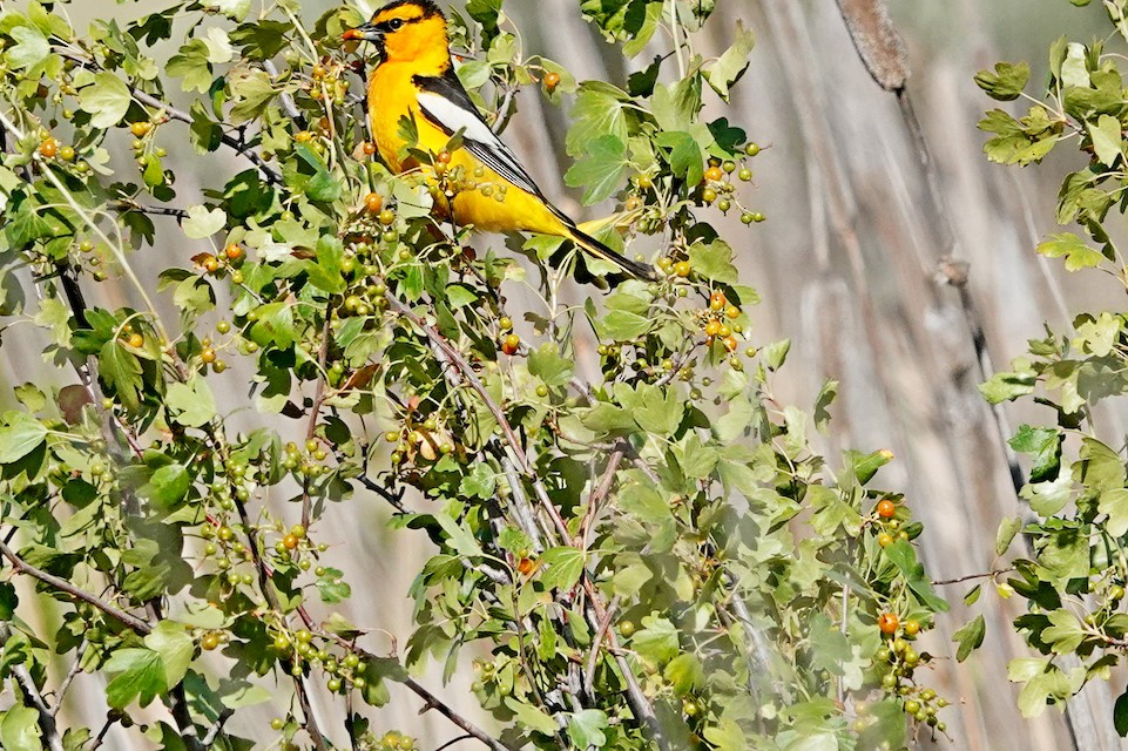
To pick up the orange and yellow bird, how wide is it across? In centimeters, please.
5.1 centimetres

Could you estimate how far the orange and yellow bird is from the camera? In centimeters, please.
108.8 centimetres

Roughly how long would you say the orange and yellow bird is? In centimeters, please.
18.3 centimetres

